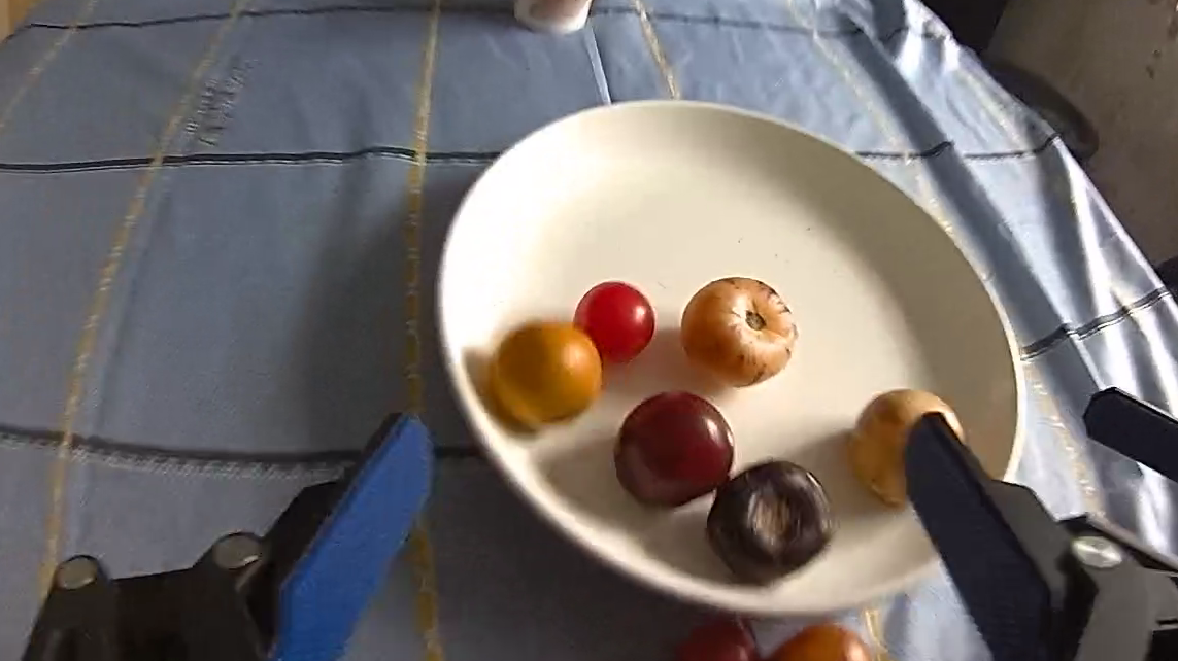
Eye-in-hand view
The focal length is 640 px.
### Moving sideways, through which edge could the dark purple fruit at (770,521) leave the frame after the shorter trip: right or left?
right

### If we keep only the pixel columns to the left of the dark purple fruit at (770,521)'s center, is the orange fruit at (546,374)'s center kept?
yes

